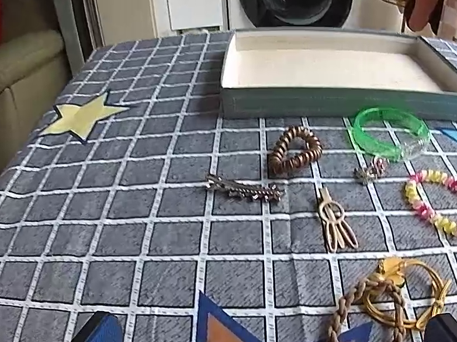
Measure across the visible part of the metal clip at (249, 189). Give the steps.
Physical span ≈ 6.3 cm
Opposite edges: (205, 183), (282, 195)
Apparent span = √((282 - 205)² + (195 - 183)²) = 78 px
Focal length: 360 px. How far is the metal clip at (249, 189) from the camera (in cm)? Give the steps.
Depth = focal length · physical span / apparent span = 360 · 6.3 / 78 = 29.1 cm
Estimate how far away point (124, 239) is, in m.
0.249
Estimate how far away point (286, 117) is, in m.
0.361
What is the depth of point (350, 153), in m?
0.317
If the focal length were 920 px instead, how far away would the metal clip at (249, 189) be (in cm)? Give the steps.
Depth = focal length · physical span / apparent span = 920 · 6.3 / 78 = 74.3 cm
